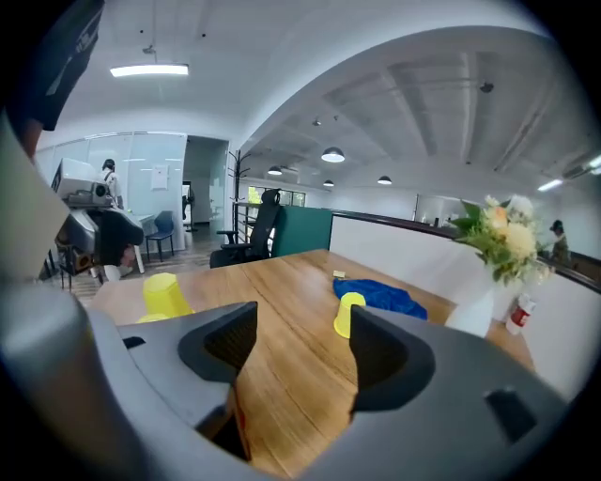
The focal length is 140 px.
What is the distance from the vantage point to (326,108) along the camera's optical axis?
235.3cm

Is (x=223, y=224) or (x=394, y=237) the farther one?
(x=223, y=224)

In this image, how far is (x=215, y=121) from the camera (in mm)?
2096

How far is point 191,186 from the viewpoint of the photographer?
3782mm

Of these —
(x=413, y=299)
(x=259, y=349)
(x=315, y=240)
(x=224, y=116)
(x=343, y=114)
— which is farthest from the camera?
(x=343, y=114)

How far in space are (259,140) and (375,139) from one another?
335.1 centimetres

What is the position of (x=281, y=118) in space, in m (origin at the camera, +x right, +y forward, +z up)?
(-0.268, 1.466, 1.500)

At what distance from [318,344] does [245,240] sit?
2.628 m

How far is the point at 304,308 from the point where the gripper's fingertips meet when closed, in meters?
0.266

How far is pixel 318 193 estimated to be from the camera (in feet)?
18.898

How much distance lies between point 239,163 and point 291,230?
141.5 centimetres

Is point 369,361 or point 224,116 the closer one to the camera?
point 369,361

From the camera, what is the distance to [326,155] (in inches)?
105.48

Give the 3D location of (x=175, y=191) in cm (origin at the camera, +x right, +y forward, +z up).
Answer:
(-237.8, 204.3, 87.0)

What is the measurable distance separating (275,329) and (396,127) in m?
4.460

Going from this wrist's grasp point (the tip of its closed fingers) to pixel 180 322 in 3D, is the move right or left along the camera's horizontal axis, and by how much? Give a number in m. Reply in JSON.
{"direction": "left", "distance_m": 0.048}

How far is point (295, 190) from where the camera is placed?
17.913 ft

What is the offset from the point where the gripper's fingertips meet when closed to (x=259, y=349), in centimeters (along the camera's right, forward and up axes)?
(-7.2, 10.8, -15.2)

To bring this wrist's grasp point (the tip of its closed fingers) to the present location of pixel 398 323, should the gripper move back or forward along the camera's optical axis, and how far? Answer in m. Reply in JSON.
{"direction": "back", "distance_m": 0.051}

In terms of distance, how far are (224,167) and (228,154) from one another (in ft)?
0.931

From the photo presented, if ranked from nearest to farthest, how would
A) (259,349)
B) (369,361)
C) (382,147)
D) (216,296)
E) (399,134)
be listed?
1. (369,361)
2. (259,349)
3. (216,296)
4. (399,134)
5. (382,147)

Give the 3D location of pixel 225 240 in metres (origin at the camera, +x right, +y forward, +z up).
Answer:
(-1.699, 2.912, -0.072)

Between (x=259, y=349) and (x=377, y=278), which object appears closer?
(x=259, y=349)

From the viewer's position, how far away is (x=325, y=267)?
1.929ft

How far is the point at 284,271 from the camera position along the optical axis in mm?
526

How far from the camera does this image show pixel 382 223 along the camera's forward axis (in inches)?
21.77

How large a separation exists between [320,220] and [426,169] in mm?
5372
